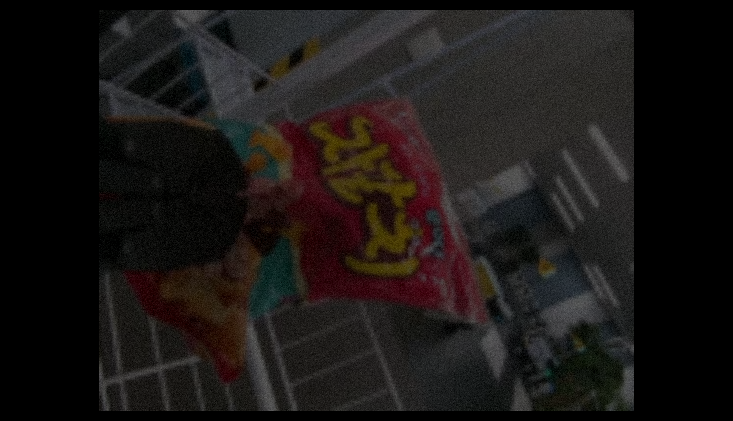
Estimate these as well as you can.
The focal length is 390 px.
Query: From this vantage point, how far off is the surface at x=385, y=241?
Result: 0.212 metres
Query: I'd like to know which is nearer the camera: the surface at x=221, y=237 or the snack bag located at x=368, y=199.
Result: the surface at x=221, y=237
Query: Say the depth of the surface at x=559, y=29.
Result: 1.200 metres
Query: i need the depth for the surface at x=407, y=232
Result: 0.219 metres
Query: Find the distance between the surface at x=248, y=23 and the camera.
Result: 1.812 metres
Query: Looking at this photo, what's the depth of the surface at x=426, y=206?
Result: 0.230 metres
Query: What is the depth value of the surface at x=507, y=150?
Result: 1.691 metres
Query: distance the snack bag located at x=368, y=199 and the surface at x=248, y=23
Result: 1.914 metres
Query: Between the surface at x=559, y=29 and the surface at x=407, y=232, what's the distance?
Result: 1.296 metres
